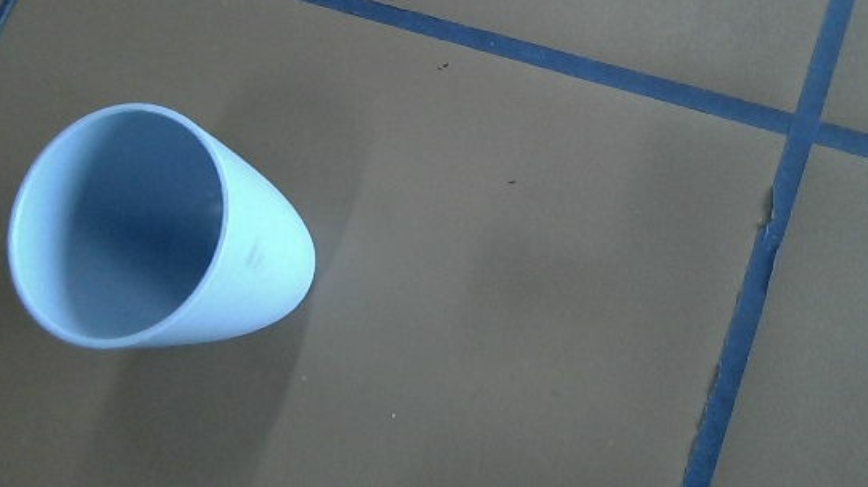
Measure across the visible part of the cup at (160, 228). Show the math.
Actual size ≈ 7.7 cm
Edge pixels: (155, 105), (165, 345)
Size in pixels = √((165 − 155)² + (345 − 105)²) = 240 px
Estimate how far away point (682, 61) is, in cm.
32.6
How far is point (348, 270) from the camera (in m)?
0.329
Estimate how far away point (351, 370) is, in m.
0.318
